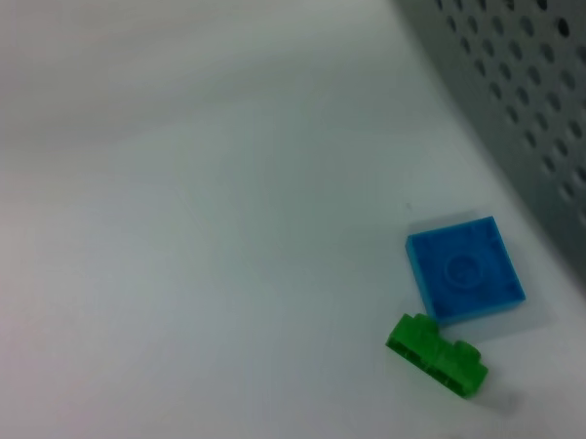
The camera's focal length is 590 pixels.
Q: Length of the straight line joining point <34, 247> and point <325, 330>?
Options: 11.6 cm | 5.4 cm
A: 11.6 cm
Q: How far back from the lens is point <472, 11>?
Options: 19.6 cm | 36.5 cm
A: 19.6 cm
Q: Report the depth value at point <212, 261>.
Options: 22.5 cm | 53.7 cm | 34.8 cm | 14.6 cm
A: 22.5 cm
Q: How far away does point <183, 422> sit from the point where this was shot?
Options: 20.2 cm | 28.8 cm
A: 20.2 cm
